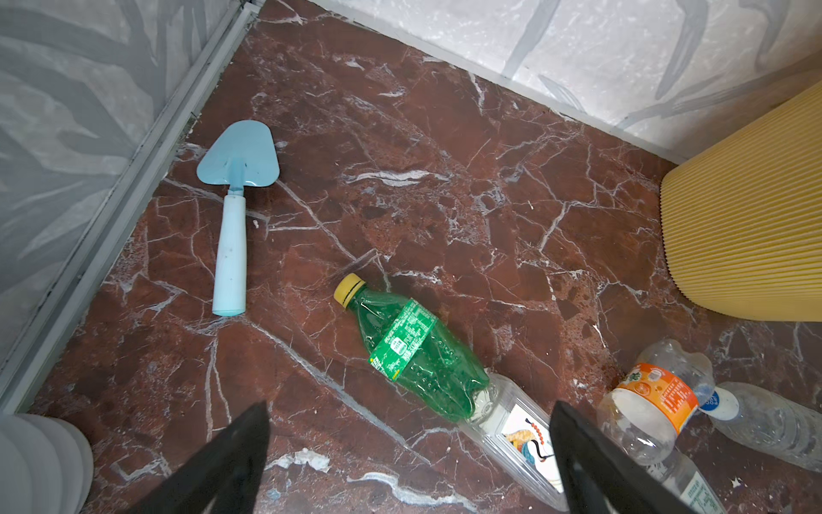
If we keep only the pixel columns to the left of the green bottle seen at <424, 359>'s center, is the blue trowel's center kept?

yes

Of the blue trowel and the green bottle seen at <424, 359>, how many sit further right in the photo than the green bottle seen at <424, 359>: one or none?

none

